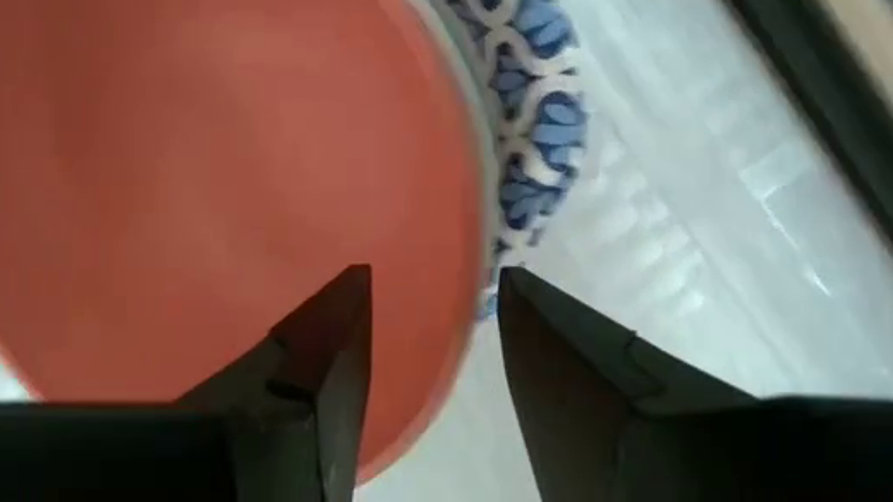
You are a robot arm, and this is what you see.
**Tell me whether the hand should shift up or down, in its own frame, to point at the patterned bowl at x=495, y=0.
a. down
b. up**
b.

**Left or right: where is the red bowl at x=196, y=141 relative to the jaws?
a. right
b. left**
b.

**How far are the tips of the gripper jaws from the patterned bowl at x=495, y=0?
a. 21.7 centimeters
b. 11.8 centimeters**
b.

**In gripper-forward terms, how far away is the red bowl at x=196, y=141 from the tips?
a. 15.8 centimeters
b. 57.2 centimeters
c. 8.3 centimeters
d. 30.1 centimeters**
c.

